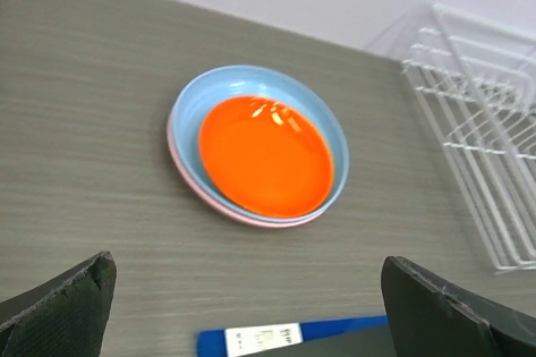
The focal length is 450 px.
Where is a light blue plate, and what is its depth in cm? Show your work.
Pixel: (232, 81)
Endpoints: (195, 78), (325, 208)
Span in pixels = √((325 − 195)² + (208 − 78)²) = 184 px
True span ≈ 19.9 cm
Distance = focal length × true span / span in pixels = 450 × 19.9 / 184 = 48.7 cm
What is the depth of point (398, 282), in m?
0.14
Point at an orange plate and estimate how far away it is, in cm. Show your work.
Pixel: (265, 156)
Endpoints: (202, 125), (330, 189)
Span in pixels = √((330 − 202)² + (189 − 125)²) = 143 px
True span ≈ 15.1 cm
Distance = focal length × true span / span in pixels = 450 × 15.1 / 143 = 47.5 cm
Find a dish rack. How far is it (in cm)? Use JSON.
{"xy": [535, 146], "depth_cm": 78.5}
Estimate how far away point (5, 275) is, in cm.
34.3
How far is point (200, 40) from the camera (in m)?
0.57
